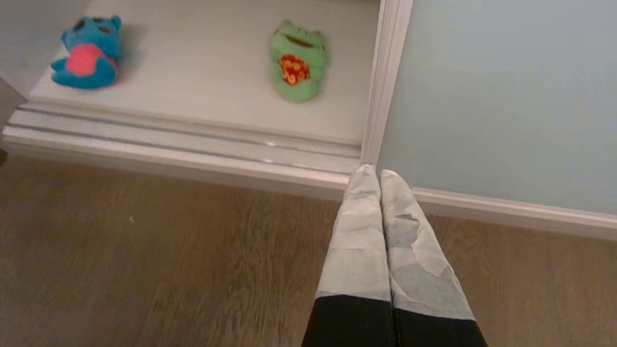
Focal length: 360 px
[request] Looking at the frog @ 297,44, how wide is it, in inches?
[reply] around 4.6 inches
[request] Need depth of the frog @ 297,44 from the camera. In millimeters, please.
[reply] around 726 millimeters
